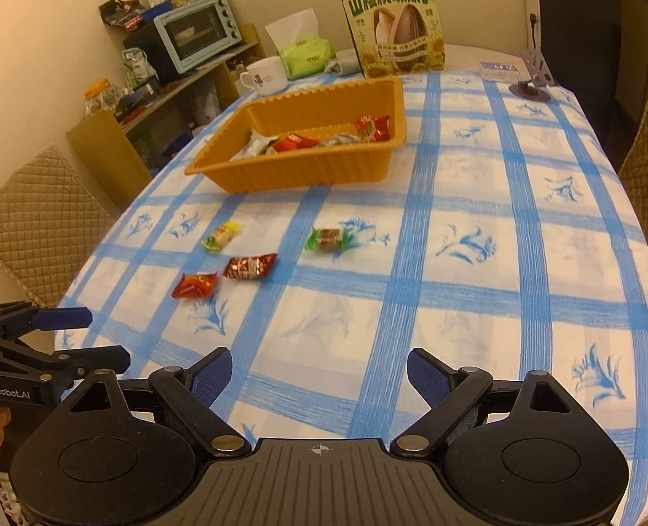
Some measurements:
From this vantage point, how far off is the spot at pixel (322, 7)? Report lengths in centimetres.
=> 104.8 cm or so.
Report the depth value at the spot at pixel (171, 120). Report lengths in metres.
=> The depth is 1.343 m.
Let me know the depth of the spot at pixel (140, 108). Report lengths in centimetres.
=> Its depth is about 90.1 cm.
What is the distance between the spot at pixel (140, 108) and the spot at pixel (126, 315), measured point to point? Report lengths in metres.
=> Looks like 0.949 m.
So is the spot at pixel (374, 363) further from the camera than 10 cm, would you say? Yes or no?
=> yes
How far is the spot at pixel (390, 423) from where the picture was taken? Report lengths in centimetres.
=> That's 19.5 cm.
